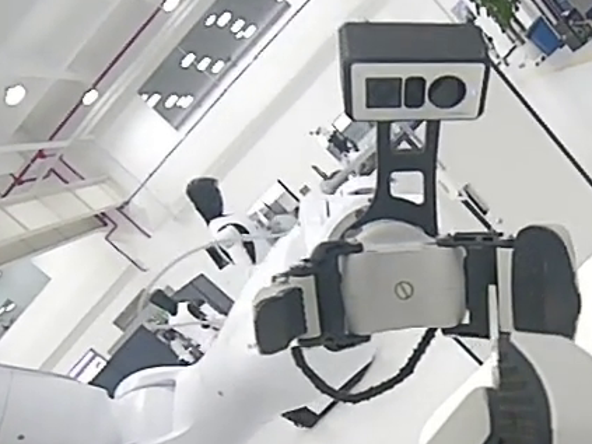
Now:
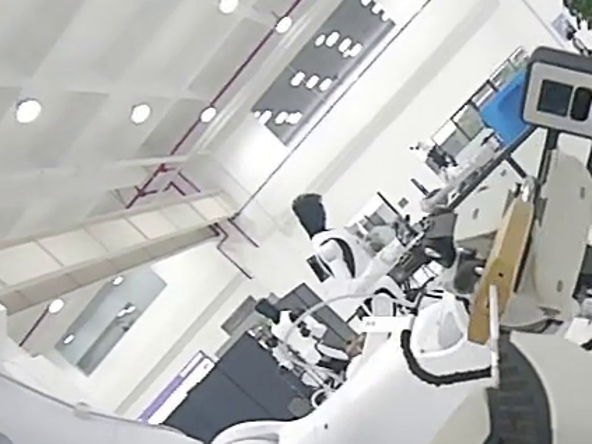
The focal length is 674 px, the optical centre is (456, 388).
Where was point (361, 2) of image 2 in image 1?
out of view
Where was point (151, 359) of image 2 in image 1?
[37, 358]
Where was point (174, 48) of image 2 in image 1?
[53, 25]
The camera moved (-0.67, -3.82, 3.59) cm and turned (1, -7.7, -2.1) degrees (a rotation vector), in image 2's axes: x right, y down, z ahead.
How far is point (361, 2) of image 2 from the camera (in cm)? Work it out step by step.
Match in image 1: out of view, so can't triangulate
Depth: about 585.1 cm
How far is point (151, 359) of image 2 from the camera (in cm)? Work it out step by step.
Match in image 1: (37, 358)
Lens distortion: too large to triangulate
Depth: about 570.1 cm
